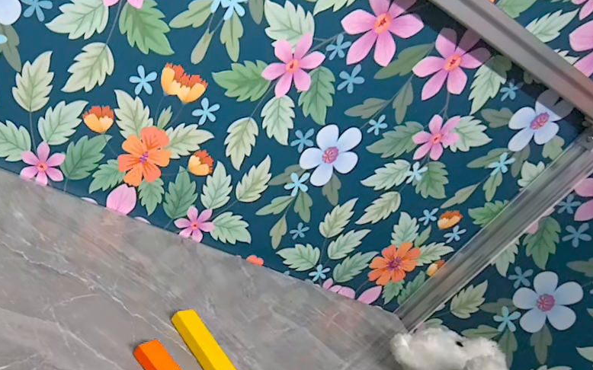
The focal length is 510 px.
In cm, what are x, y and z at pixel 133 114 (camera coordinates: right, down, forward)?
(-20.3, -8.6, 63.5)

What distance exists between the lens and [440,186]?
0.887 m

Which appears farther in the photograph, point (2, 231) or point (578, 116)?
point (578, 116)

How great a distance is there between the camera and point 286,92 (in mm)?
710

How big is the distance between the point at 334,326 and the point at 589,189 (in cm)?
39.6

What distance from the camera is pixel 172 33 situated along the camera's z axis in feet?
2.007

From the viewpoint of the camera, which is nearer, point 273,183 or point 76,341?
point 76,341

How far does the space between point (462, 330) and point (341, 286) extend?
0.203 meters

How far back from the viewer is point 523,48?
2.518ft

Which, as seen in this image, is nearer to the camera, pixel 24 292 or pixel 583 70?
pixel 24 292

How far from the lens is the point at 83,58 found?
57.9cm

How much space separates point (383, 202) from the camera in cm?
86.3

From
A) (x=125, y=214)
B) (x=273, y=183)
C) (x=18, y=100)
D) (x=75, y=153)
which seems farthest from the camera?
(x=273, y=183)

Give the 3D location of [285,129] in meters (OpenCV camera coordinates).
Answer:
(-0.023, -0.067, 0.736)

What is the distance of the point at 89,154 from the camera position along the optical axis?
63.5 cm

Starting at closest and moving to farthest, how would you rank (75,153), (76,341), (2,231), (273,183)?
(76,341) → (2,231) → (75,153) → (273,183)

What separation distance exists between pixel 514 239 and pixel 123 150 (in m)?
0.628

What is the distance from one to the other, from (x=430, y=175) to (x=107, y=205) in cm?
47.4

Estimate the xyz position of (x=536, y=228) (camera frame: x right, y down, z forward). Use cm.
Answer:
(33.8, 7.2, 94.2)

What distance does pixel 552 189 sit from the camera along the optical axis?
36.40 inches

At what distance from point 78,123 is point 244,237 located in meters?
0.305

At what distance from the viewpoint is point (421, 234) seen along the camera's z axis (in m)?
0.926

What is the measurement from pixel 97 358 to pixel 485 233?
70.2 cm
